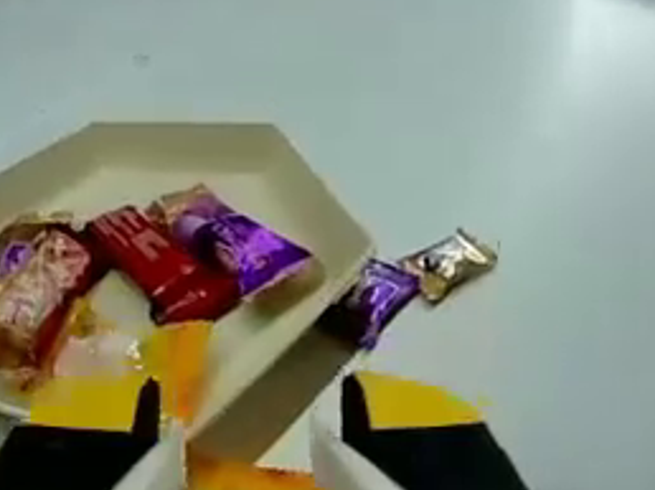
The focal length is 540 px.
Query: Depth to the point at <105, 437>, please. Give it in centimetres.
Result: 8.2
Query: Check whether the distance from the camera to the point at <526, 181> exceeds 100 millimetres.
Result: yes
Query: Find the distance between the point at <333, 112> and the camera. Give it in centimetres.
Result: 37.3
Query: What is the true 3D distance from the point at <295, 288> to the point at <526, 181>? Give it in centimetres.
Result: 16.1
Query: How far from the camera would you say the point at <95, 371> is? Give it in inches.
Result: 7.1
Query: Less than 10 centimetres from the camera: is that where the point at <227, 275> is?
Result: no
